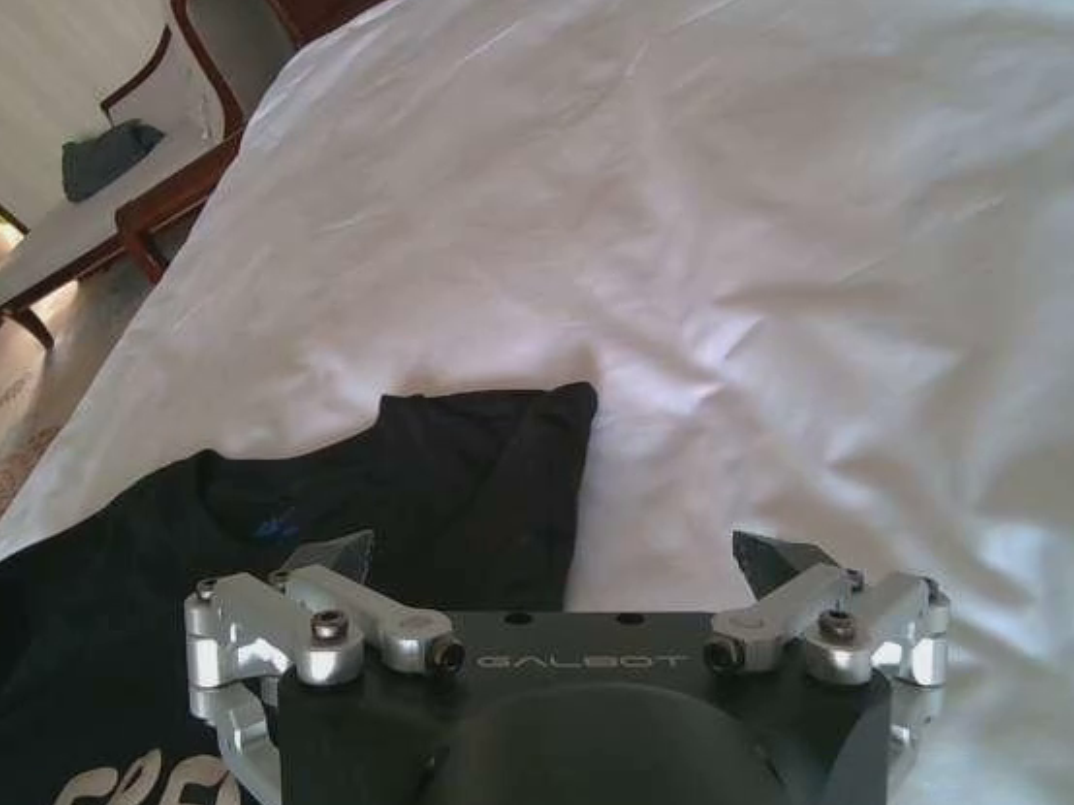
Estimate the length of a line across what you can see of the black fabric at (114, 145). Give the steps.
Physical size ≈ 45.1 cm
Edges: (62, 180), (146, 124)
Size in pixels = √((146 - 62)² + (180 - 124)²) = 101 px
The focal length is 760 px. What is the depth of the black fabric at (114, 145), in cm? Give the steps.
Depth = focal length · physical size / size in pixels = 760 · 45.1 / 101 = 339.4 cm
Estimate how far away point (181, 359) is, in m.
0.72
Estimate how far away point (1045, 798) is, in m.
0.19
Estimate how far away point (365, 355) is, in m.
0.53
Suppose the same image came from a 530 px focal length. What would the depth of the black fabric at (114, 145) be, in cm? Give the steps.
Depth = focal length · physical size / size in pixels = 530 · 45.1 / 101 = 236.7 cm
